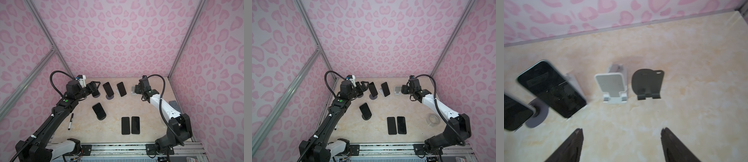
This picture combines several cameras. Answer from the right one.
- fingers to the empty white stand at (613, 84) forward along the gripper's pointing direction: 15cm
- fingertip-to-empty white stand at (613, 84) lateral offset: 2cm left
